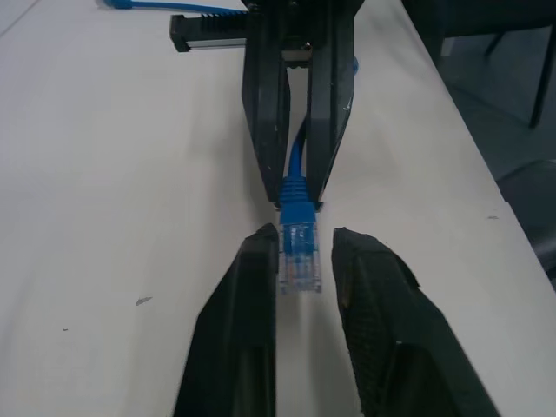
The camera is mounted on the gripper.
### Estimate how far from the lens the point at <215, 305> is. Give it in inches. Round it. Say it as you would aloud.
three inches

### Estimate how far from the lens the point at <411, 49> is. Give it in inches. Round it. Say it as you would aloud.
ten inches

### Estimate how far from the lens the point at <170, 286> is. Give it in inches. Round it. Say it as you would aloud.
six inches

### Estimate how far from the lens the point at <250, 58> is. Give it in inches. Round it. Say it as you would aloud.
five inches

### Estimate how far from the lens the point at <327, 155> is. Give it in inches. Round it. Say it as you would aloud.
four inches

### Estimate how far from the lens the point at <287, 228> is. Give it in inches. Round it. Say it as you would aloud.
four inches

